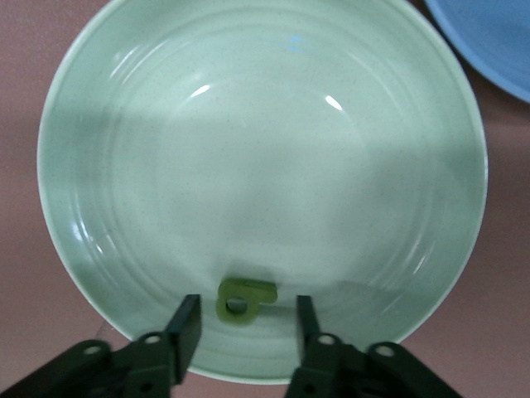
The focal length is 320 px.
### Gripper-frame vertical error to the blue plate at (x=489, y=31)? I need it in centimeters. A rough figure will do.
Up by 13 cm

### In the gripper's frame, what is the left/right and up/down move toward the green plate at (x=293, y=145)? I need it in centimeters. A rough figure will do.
Right by 2 cm and up by 9 cm

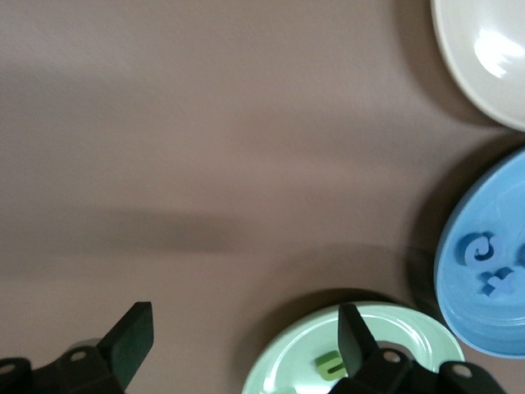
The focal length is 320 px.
### In the gripper's frame, what is the left/right and up/down move toward the blue plate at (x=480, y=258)? I need it in centimeters. A rough figure will do.
Right by 19 cm and up by 1 cm

